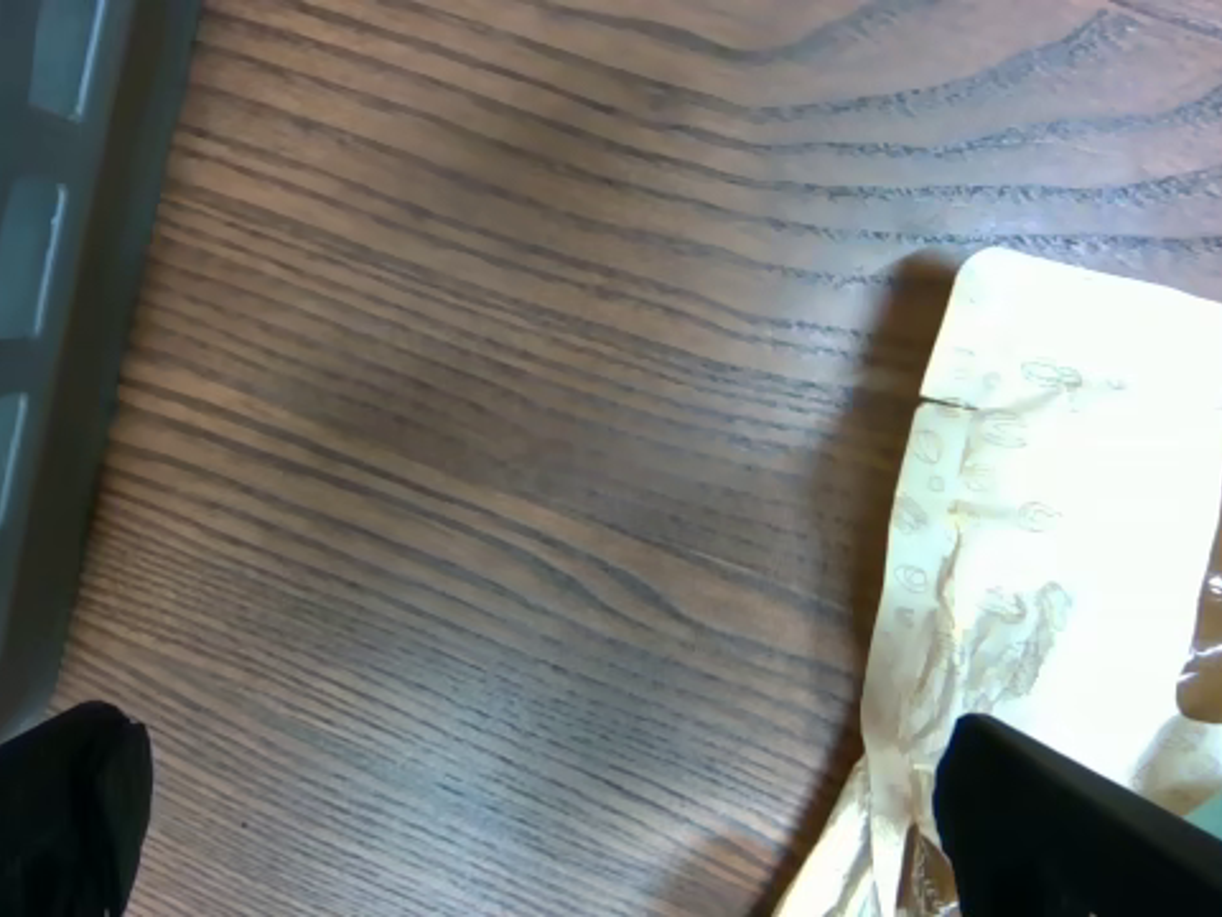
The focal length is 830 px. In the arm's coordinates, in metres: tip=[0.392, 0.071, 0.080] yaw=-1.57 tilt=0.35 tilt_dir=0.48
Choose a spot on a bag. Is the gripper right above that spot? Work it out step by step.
Bag: at (1073, 485)
Where the gripper would land: (591, 562)
Gap right in the picture ≈ 0.077 m
Gap up in the picture ≈ 0.026 m
Picture right, in the arm's axes = (cos(yaw), sin(yaw)) = (cos(-1.57), sin(-1.57)) = (0.001, -1.000)
Picture up, in the arm's axes = (-sin(yaw), cos(yaw)) = (1.000, 0.001)
Move = gap right × picture right + gap up × picture up = 0.077 × (0.001, -1.000) + 0.026 × (1.000, 0.001) = (0.026, -0.077) m
New position = tip + move = (0.392, 0.071) + (0.026, -0.077) = (0.418, -0.006) m
Distance to move = √(0.026² + (-0.077)²) = 0.081 m
Lined up (within 0.02 m)? 0.081 ≥ 0.02, so no
